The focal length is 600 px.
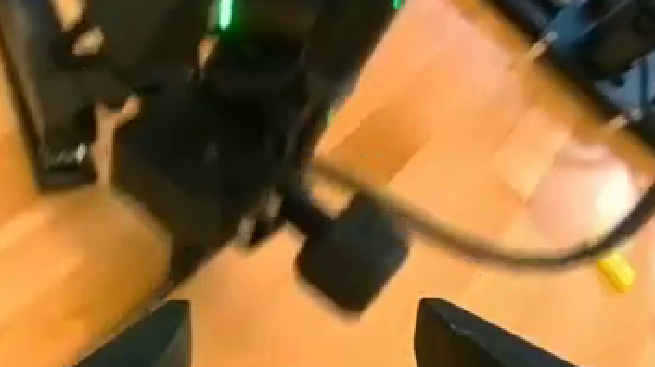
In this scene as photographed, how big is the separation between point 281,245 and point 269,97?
0.17m

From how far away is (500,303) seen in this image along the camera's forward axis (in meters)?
0.46

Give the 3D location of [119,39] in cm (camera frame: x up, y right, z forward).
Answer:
(5.0, -7.3, 20.6)

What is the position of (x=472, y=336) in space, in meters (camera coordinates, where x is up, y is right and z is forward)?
(-0.022, 0.020, 0.088)

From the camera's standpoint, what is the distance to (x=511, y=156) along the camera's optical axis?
0.55 metres

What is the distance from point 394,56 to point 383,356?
0.904ft

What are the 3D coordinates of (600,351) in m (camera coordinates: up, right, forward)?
(-0.129, 0.206, 0.479)

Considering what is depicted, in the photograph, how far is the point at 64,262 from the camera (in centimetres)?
32.2

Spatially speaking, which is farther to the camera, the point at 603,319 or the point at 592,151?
the point at 592,151

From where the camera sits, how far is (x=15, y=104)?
1.172 feet

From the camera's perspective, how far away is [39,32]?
33.4 centimetres

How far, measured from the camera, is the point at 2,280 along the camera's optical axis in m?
0.30

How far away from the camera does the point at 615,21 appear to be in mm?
621

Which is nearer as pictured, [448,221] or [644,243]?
[448,221]

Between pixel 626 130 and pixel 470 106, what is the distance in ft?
0.65

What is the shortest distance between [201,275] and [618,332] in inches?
13.46

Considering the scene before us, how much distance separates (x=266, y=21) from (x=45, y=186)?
204mm

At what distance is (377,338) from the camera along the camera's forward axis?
0.39 m

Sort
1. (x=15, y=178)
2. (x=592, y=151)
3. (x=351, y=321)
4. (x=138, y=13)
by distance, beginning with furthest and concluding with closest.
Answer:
(x=592, y=151) > (x=351, y=321) > (x=15, y=178) > (x=138, y=13)

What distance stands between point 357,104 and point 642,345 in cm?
29.8

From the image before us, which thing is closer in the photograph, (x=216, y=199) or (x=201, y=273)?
(x=216, y=199)

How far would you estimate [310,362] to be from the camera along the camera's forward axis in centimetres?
36.2

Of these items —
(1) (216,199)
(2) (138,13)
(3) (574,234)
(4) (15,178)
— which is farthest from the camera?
(3) (574,234)
